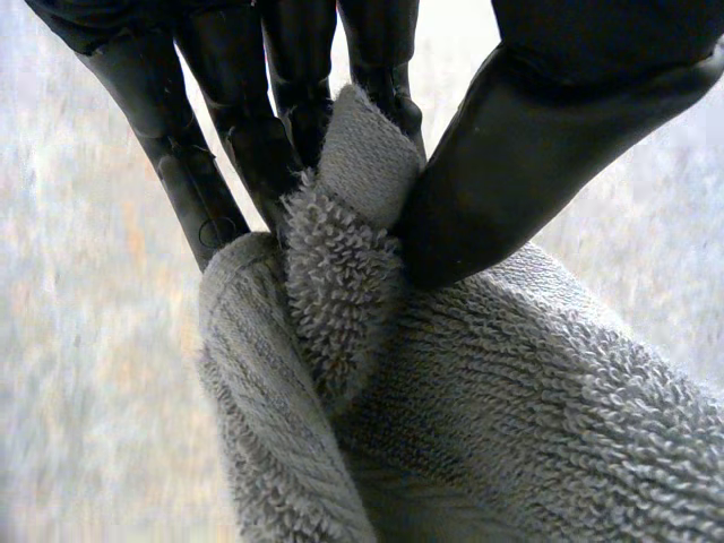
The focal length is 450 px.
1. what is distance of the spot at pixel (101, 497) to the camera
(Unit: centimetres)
Around 58.7 centimetres
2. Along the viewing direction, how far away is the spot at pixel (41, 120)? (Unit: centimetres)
Around 64.0 centimetres
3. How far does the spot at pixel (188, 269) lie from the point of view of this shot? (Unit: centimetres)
Around 65.6 centimetres
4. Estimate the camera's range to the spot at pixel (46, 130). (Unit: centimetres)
Around 64.0 centimetres
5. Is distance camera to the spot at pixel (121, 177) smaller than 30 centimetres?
No
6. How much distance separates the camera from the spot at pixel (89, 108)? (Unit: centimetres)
Around 65.8 centimetres
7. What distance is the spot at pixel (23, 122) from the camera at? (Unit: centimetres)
Around 63.5 centimetres
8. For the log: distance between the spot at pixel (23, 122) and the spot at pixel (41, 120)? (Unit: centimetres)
Around 2.3 centimetres
